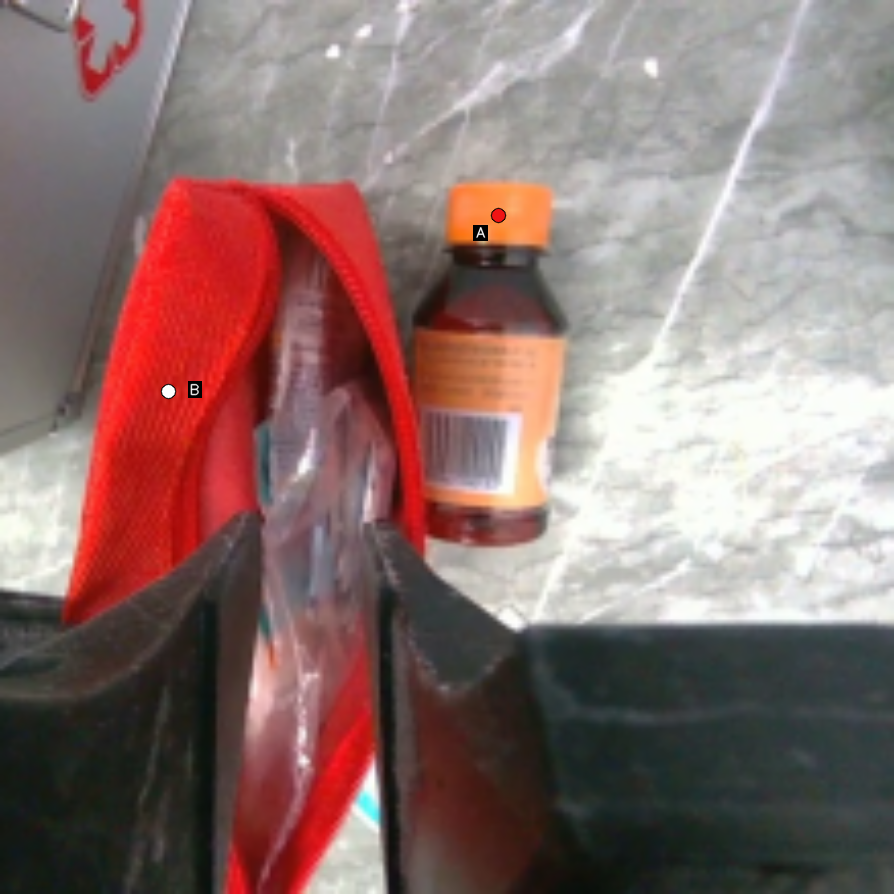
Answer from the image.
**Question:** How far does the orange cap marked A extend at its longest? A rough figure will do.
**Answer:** 1 inch.

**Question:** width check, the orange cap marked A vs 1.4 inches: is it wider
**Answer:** Nope.

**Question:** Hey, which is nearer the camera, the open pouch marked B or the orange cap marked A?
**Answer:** The open pouch.

